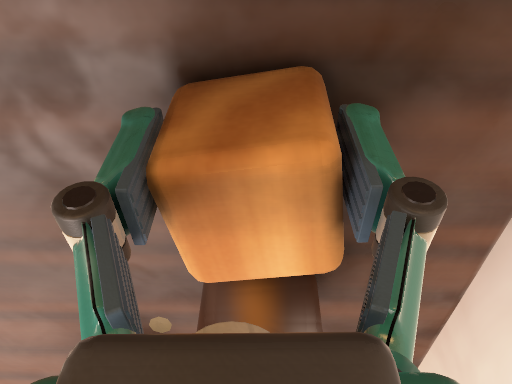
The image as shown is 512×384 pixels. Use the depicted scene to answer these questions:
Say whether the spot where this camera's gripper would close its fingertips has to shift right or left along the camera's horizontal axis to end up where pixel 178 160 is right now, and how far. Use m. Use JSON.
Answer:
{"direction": "left", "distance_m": 0.021}

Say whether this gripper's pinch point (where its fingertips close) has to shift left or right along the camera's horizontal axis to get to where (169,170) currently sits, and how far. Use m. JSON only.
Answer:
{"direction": "left", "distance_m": 0.023}

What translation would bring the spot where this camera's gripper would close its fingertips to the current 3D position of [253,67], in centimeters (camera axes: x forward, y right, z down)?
(1.3, 0.1, -3.4)

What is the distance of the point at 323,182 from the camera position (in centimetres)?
10.9

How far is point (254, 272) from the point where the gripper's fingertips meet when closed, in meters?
0.04

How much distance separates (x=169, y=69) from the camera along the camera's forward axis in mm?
150

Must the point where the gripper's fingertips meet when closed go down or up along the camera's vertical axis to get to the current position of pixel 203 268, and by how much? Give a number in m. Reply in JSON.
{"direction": "down", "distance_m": 0.042}

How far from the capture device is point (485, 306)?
3.402 ft

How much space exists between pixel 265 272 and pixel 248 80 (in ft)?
0.23

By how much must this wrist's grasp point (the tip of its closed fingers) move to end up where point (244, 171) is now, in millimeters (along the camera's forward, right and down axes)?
(-28, -1, 9)

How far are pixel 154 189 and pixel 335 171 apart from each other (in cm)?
5.3

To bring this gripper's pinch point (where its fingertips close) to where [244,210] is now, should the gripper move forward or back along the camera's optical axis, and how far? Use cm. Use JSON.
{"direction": "back", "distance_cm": 1.9}

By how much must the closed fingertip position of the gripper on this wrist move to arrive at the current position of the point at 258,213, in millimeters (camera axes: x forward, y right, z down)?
(-18, 3, 21)

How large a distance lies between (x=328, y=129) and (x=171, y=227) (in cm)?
5.9

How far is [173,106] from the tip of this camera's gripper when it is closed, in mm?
32

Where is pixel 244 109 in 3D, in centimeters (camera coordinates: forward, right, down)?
(12.5, -0.4, -2.7)

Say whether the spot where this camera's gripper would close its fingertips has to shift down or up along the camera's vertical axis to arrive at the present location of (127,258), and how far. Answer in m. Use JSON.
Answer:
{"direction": "down", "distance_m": 0.035}

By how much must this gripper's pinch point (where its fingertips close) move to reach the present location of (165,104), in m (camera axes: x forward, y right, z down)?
(0.025, -0.036, -0.022)

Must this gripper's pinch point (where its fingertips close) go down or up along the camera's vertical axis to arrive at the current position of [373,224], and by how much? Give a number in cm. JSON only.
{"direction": "down", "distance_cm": 2.5}

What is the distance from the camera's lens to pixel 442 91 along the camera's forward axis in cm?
15.4
